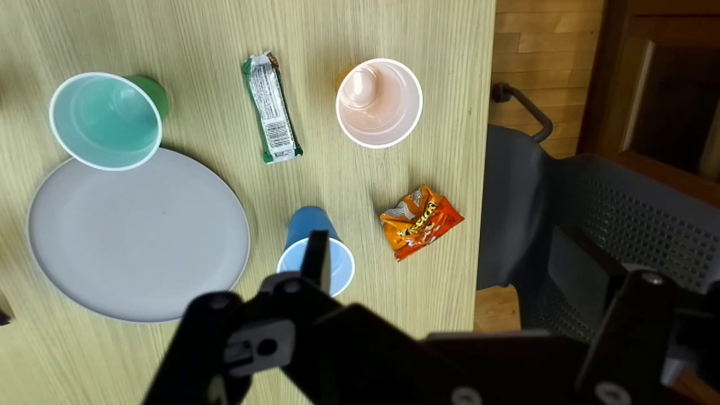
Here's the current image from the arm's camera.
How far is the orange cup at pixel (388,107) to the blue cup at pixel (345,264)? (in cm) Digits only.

20.2

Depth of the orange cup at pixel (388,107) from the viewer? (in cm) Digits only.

50.6

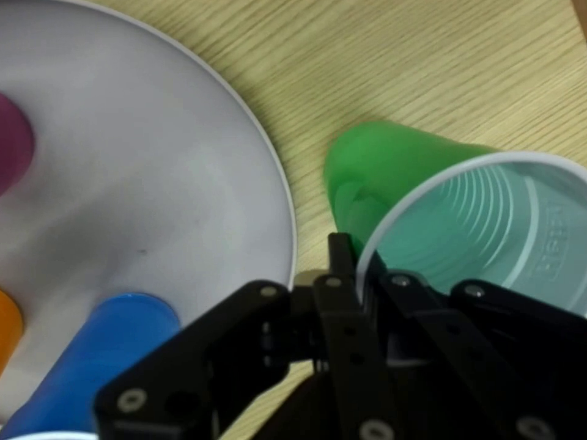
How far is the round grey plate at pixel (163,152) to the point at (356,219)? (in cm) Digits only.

13.2

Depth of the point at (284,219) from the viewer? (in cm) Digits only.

26.8

